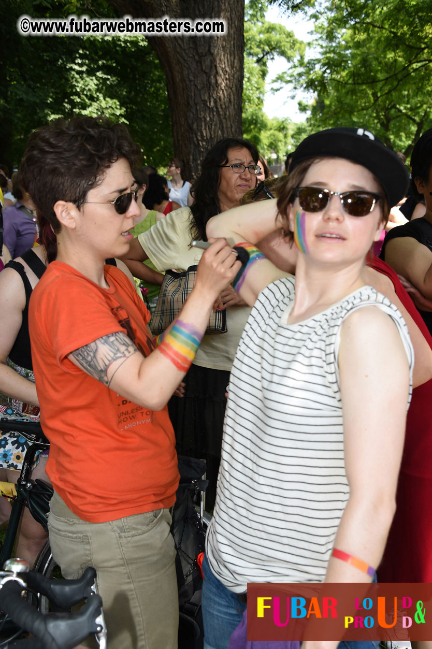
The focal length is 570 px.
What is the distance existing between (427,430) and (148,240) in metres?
2.07

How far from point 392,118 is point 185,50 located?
12802 mm

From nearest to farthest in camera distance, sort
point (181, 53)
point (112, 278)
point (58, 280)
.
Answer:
1. point (58, 280)
2. point (112, 278)
3. point (181, 53)

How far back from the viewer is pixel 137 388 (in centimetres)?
158

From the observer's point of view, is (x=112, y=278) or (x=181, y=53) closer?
(x=112, y=278)

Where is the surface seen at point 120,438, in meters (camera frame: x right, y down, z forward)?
(-0.30, 0.35, 1.77)

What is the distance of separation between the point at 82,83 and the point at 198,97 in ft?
28.7

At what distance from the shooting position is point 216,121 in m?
5.96

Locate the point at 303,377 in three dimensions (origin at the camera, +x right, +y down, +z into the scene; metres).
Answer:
(0.20, 0.12, 1.29)

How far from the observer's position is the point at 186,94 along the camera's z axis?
5.99 meters

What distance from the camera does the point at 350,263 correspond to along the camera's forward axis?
54.5 inches

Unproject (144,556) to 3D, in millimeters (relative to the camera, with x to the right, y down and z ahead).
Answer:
(-224, 725, 1789)

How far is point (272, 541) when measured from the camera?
1.38 metres

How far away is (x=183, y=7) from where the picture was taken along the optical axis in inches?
233

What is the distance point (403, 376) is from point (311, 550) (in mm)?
494

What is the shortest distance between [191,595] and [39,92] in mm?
12847

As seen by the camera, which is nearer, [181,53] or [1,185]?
[181,53]

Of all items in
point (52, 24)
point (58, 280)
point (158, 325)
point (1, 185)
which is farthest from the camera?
point (52, 24)

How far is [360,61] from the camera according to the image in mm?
11172

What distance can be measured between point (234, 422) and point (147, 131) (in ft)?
50.3

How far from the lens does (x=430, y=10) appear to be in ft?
23.8

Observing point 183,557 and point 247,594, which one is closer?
point 247,594

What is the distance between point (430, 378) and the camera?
74.7 inches
